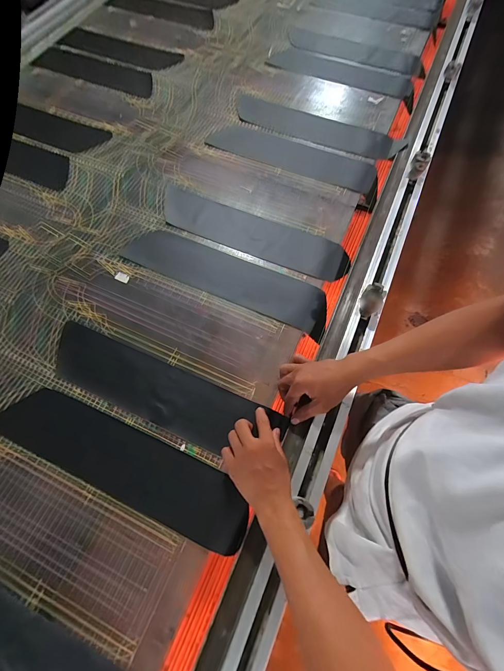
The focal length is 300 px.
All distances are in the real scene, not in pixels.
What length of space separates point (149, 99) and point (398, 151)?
0.699m

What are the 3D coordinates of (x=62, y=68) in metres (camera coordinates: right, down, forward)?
(-0.583, -0.822, 0.923)

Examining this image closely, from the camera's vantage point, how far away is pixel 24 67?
3.008 feet

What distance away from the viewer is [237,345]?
0.575 m

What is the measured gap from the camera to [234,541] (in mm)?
469

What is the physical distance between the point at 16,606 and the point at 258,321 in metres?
0.567

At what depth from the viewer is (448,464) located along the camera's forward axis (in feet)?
0.862

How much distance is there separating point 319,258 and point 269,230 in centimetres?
12.9

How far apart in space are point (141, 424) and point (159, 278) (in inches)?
11.68

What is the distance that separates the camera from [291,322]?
60.3 centimetres

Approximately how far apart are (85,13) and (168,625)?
1684 millimetres

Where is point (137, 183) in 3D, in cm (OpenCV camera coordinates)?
(-28.0, -37.3, 73.8)

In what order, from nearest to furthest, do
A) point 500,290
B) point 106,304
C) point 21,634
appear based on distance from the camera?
point 21,634
point 106,304
point 500,290

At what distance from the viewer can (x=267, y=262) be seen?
650 mm

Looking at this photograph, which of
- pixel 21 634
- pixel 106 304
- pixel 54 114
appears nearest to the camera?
pixel 21 634

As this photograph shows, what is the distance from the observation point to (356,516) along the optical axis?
451mm

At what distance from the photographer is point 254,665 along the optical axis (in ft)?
1.312

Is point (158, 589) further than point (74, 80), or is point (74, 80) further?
point (74, 80)

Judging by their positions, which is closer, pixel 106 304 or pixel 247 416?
pixel 247 416

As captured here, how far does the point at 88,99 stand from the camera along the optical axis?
0.852 meters

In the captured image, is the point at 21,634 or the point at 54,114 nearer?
the point at 21,634

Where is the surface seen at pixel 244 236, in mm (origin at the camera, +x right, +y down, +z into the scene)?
(-17, -221, 673)

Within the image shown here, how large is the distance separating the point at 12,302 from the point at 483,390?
79.3 cm
